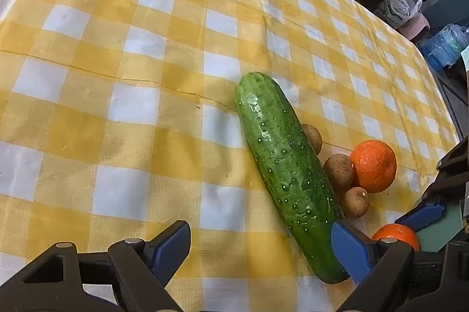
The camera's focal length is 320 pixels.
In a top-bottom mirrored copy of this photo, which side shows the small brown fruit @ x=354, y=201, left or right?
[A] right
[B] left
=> [A]
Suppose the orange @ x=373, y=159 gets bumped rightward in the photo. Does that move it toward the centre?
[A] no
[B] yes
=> [A]
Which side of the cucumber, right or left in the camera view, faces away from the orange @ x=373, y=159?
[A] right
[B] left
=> [B]
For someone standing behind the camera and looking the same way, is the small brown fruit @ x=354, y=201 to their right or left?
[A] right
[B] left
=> [A]
